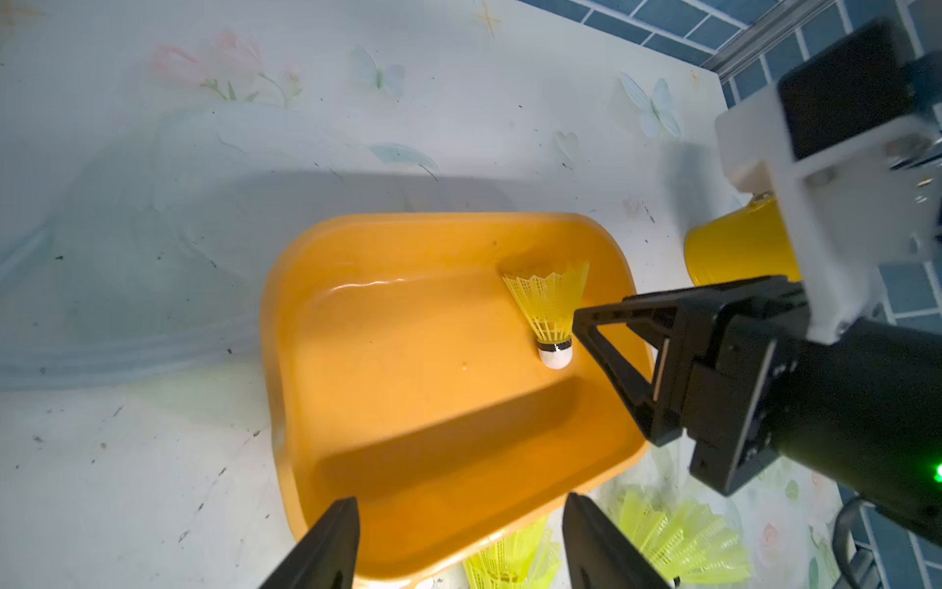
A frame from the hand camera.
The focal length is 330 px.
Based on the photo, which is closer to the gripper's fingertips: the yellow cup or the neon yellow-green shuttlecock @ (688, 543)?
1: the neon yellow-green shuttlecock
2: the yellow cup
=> 1
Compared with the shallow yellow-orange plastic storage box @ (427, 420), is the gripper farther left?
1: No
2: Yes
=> 1
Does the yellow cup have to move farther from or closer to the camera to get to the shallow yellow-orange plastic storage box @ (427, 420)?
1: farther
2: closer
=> 2
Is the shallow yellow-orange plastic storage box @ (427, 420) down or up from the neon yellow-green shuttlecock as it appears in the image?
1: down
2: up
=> 2
